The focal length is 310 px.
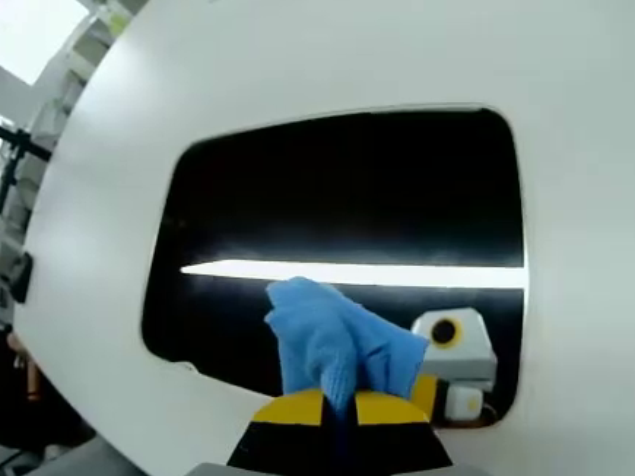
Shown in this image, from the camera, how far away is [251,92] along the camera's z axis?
22.0 cm

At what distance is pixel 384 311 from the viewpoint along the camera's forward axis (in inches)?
5.13

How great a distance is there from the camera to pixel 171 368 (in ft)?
0.573

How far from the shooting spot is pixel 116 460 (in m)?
0.172

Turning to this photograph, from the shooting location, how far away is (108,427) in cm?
18.9

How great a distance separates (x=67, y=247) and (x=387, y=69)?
0.401 meters

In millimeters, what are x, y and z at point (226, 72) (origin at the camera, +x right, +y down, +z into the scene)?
(-84, -154, 248)

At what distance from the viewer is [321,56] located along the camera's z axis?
0.204m

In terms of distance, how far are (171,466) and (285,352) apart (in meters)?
0.150

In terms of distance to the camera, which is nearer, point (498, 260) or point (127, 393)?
point (498, 260)

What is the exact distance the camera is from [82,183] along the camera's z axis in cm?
32.9

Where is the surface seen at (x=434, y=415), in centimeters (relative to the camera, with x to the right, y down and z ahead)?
(4.8, 7.3, 10.5)

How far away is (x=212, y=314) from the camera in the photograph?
6.56 inches

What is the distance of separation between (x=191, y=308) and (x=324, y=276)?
0.089 metres

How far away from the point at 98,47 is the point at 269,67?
15.280ft

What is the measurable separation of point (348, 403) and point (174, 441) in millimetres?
149

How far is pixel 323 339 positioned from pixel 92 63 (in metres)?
4.750

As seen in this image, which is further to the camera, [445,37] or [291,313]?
[445,37]

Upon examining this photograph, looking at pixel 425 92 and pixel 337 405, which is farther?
pixel 425 92

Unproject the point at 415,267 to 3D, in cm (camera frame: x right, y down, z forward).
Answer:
(4.3, 1.3, 13.1)

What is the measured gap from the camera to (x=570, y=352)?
9.5 cm

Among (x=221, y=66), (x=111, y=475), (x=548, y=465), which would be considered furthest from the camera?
(x=221, y=66)

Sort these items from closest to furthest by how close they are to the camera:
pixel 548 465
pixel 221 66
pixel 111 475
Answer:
pixel 548 465 → pixel 111 475 → pixel 221 66
